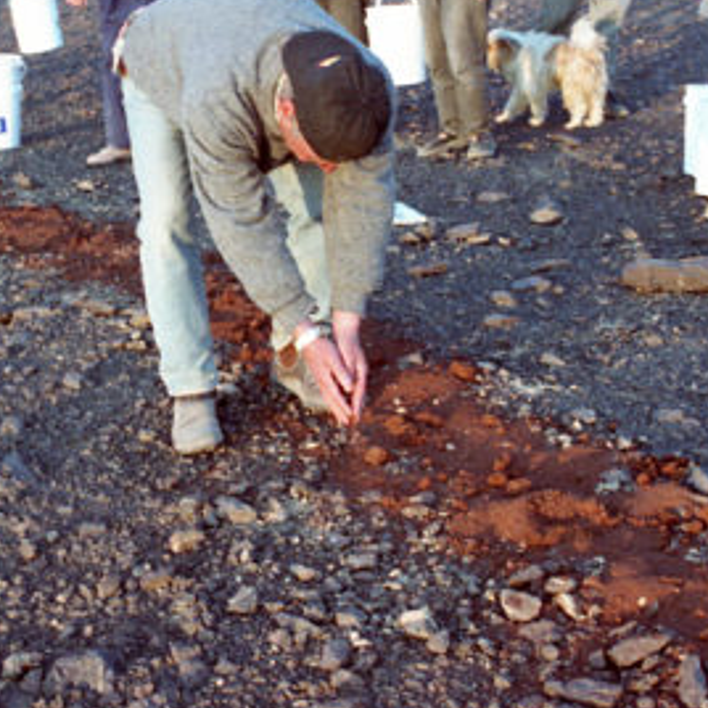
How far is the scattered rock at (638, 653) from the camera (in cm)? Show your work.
Edges: (607, 658), (670, 641)
True span ≈ 14.6 cm
Apparent span = √((670 - 607)² + (658 - 641)²) = 65 px
Focal length ≈ 1400 px
Distance from the camera = focal length × true span / apparent span = 1400 × 14.6 / 65 = 314.5 cm
